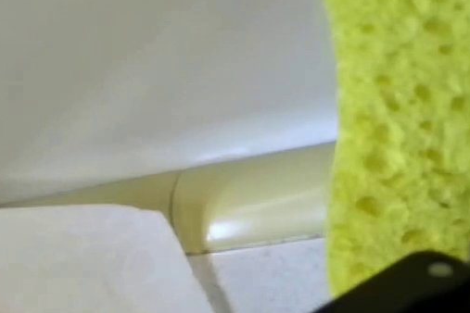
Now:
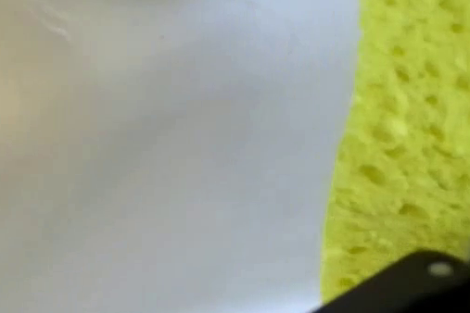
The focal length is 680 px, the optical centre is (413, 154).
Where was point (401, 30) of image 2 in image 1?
moved
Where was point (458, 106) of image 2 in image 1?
moved
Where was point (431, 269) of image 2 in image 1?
on the gripper
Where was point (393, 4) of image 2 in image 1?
moved
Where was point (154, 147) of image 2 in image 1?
out of view
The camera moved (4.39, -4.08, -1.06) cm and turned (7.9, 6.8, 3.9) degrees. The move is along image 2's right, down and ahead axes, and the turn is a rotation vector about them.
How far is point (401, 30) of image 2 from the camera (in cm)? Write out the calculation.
Match in image 1: it moved, so can't triangulate
Estimated depth ~ 15.5 cm
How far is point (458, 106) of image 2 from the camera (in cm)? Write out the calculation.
Match in image 1: it moved, so can't triangulate
Estimated depth ~ 15.7 cm
